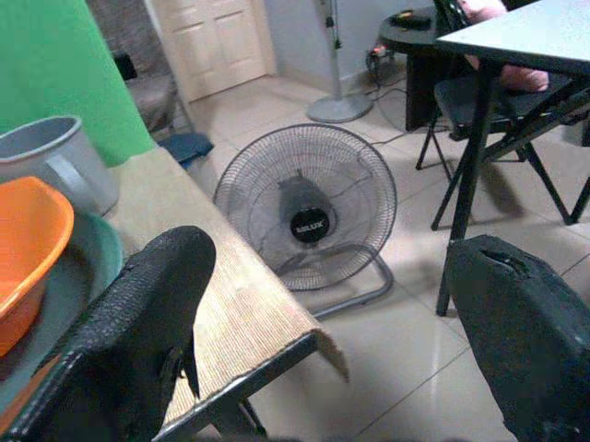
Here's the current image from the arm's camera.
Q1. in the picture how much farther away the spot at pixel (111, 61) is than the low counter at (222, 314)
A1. 5.5 inches

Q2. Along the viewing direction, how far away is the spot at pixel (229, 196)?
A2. 32.5 inches

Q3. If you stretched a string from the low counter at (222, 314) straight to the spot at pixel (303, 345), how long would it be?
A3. 2.1 inches

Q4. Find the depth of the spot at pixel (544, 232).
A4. 41.8 inches

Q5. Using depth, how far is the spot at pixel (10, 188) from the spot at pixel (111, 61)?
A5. 6.5 inches

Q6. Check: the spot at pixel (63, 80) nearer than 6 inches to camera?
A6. No

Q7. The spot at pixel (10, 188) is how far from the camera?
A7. 10.9 inches

